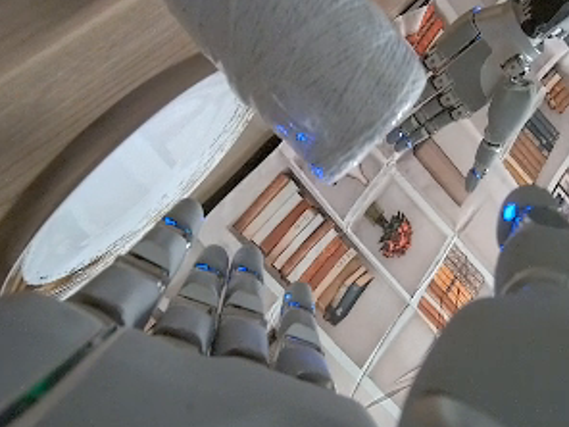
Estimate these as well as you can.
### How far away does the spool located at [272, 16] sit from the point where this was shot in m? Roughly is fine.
0.12 m

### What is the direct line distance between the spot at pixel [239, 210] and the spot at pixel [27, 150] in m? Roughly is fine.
0.57 m

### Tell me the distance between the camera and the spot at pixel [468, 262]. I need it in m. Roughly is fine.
0.89 m

